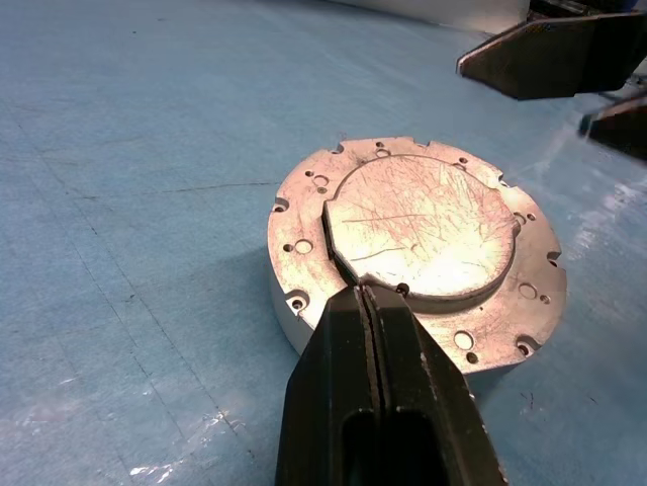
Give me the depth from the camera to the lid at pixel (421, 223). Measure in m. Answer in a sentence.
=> The camera is separated from the lid at pixel (421, 223) by 0.124 m.
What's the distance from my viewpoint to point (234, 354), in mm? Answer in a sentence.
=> Measured from the camera, point (234, 354) is 122 mm away.
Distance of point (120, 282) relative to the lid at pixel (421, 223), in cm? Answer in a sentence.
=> The estimated distance from point (120, 282) to the lid at pixel (421, 223) is 9.7 cm.
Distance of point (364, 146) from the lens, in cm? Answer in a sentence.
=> In camera coordinates, point (364, 146) has a depth of 15.0 cm.
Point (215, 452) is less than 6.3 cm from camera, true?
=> Nope
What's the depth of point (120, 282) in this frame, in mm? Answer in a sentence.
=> The camera is separated from point (120, 282) by 128 mm.
